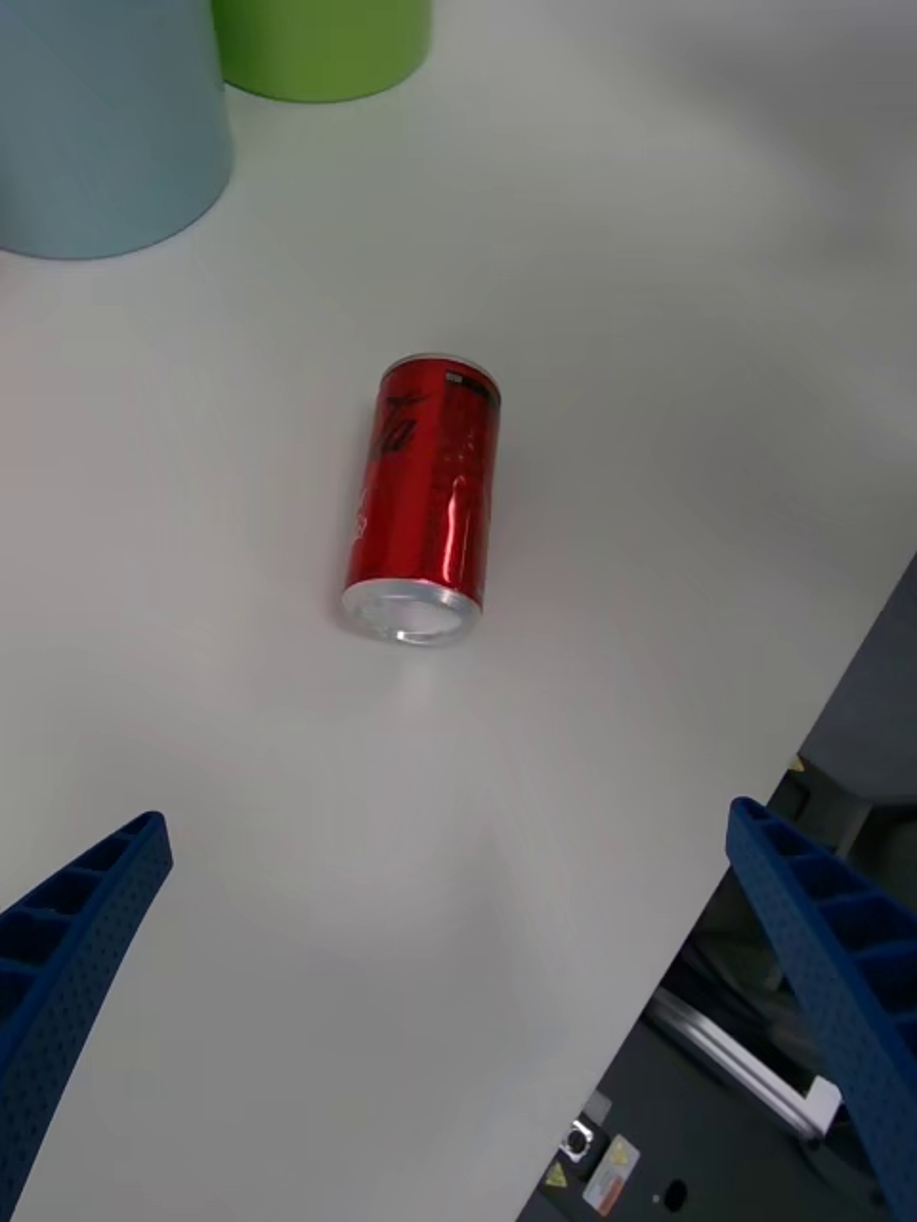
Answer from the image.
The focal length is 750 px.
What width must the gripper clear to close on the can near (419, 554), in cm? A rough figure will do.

approx. 5 cm

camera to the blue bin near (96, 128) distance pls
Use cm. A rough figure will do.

approx. 30 cm

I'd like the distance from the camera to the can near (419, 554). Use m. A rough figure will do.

approx. 0.26 m

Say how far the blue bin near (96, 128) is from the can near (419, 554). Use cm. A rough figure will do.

approx. 23 cm

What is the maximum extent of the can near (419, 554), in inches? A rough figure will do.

approx. 4 in

